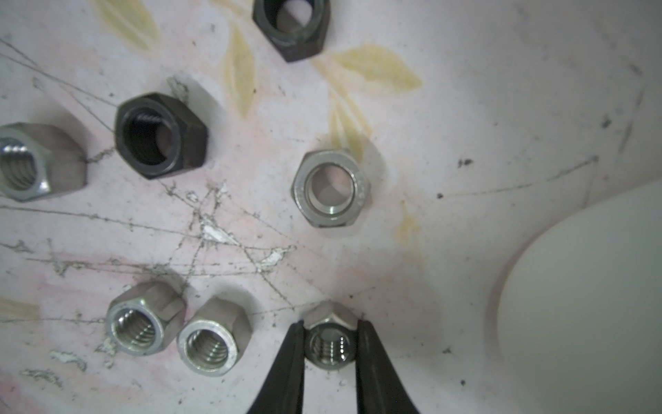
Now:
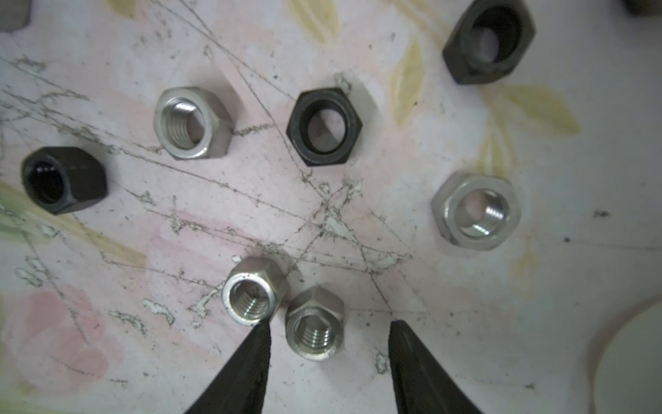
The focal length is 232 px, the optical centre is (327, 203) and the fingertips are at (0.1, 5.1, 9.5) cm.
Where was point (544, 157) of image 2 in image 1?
[395, 117]
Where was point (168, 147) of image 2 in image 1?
[8, 191]
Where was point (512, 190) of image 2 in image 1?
[353, 159]
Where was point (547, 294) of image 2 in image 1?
[436, 254]
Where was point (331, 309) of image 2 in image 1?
[217, 321]
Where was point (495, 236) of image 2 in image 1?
[348, 210]
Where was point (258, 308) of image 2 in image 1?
[149, 335]
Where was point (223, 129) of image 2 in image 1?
[65, 160]
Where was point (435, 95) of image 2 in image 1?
[271, 78]
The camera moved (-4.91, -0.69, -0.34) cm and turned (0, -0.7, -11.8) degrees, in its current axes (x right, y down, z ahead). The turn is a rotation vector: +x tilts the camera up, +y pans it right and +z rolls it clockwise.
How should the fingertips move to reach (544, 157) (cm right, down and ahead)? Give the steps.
In image 1: (395, 117)
Lens distortion: small
With the camera's turn undone = (395, 117) rotated by (0, 0.7, 11.8) degrees = (414, 133)
Disparity in x = 414 - 544 = -130 px
Pixels from centre = 414 - 327 = 87 px
Depth = (focal length * move right - pixels from centre * move ahead) / disparity = (232 * (-4.91) - 87 * (-0.34)) / (-130) = (-1139.12 - (-29.58)) / (-130) = -1109.54 / (-130) = 8.5 cm
Right of the camera = (x - centre x) * depth / focal length = (544 - 327) * 8.5 / 232 = 8.0 cm
Down from the camera = (y - centre y) * depth / focal length = (157 - 203) * 8.5 / 232 = -1.7 cm
From the fingertips = (right, down, depth) - fingertips = (8.0, -1.7, 8.5) - (0.1, 5.1, 9.5) = (7.9, -6.8, -1.0) cm
Between the fingers? no
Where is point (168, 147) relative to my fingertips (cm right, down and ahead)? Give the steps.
In image 1: (8, 191)
Lens distortion: small
With the camera's turn undone = (8, 191) rotated by (0, 0.7, 11.8) degrees = (25, 128)
Disparity in x = 25 - 168 = -143 px
Pixels from centre = 25 - 327 = -302 px
Depth = (focal length * move right - pixels from centre * move ahead) / disparity = (232 * (-4.91) - (-302) * (-0.34)) / (-143) = (-1139.12 - 102.68) / (-143) = -1241.8 / (-143) = 8.7 cm
Right of the camera = (x - centre x) * depth / focal length = (168 - 327) * 8.7 / 232 = -6.0 cm
Down from the camera = (y - centre y) * depth / focal length = (147 - 203) * 8.7 / 232 = -2.1 cm
From the fingertips = (right, down, depth) - fingertips = (-6.0, -2.1, 8.7) - (0.1, 5.1, 9.5) = (-6.1, -7.2, -0.8) cm
Between the fingers? no
